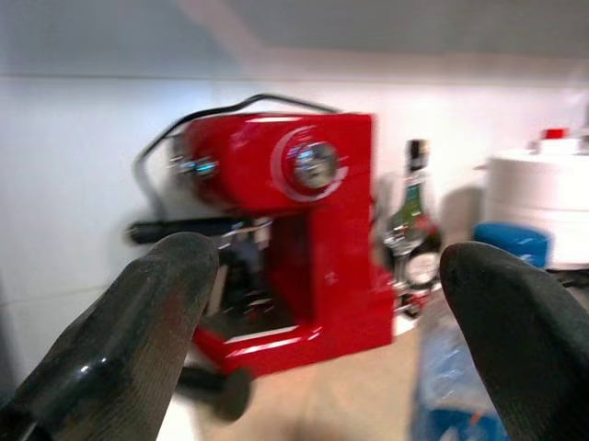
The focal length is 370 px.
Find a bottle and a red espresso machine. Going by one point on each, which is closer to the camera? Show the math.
Bottle: at (421, 265), depth ≈ 58.1 cm
Red espresso machine: at (295, 170), depth ≈ 36.0 cm
Depths: 36.0 < 58.1
Answer: red espresso machine
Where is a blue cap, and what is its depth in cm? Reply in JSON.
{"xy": [516, 241], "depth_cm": 14.1}
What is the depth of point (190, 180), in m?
0.383
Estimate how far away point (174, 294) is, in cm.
7.2
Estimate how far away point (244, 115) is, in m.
0.351
